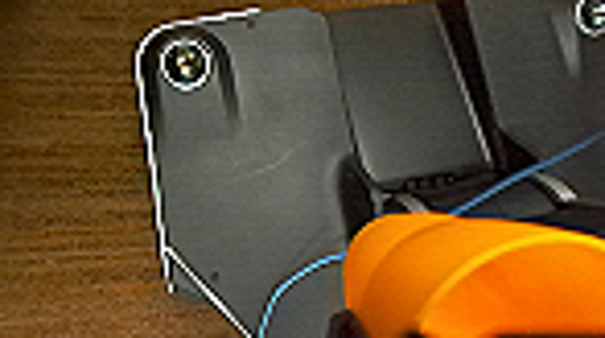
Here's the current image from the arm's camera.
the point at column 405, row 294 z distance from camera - 114 mm
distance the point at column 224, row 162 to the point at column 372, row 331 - 311 mm
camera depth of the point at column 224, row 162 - 406 mm
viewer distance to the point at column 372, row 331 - 120 mm
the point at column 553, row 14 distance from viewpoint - 514 mm
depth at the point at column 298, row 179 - 415 mm
